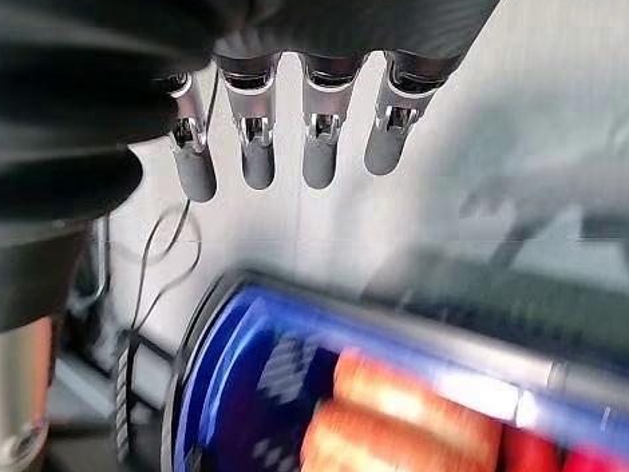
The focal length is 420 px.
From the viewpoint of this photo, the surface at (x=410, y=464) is 27.1cm away.
